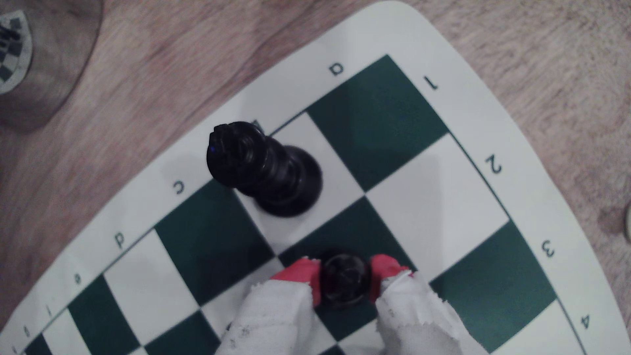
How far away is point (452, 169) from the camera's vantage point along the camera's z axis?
0.13m

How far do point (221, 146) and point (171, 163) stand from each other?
0.239ft

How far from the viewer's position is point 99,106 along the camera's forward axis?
160 millimetres

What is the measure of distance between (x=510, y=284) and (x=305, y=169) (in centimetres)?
8.1

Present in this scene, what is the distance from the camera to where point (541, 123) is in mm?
132

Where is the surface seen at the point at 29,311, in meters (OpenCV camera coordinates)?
(-0.174, 0.073, 0.153)

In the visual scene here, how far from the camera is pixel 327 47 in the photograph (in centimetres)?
14.6

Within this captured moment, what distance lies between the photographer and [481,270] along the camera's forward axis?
0.420 ft

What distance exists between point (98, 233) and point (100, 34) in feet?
0.35

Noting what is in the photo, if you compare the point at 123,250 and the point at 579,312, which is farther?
the point at 123,250

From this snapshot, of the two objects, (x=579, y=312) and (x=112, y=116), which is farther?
(x=112, y=116)

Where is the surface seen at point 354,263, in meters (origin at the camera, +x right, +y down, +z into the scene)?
(0.006, 0.021, 0.109)

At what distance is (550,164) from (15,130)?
266mm

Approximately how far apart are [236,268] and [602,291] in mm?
142

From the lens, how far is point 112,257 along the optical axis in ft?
0.48

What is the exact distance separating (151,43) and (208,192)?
0.262ft

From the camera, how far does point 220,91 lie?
0.15m

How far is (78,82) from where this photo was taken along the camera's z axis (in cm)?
16.6

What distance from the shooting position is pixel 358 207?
0.449 ft

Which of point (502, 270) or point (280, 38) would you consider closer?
point (502, 270)

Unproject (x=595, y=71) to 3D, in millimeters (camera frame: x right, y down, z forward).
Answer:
(112, -49, 130)
